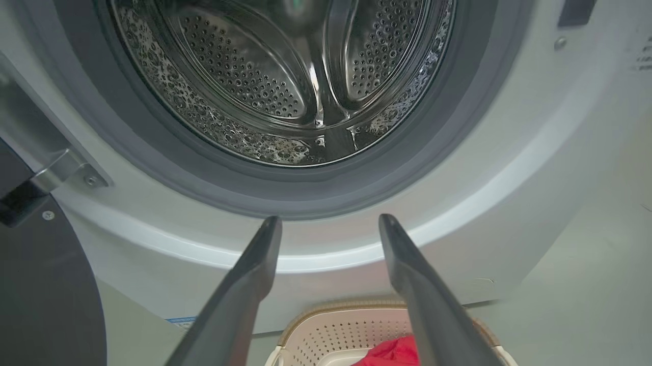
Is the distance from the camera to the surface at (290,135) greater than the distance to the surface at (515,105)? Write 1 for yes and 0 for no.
1
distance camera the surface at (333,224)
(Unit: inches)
10 inches
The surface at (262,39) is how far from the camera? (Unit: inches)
17 inches
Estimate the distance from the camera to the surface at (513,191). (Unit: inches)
9 inches
